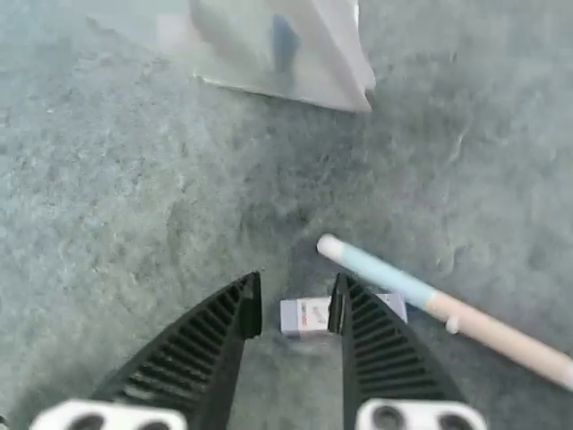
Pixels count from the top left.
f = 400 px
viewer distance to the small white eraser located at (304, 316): 200 mm
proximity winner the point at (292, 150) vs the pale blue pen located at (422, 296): the pale blue pen located at (422, 296)
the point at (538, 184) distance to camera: 224 mm
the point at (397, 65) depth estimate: 269 mm
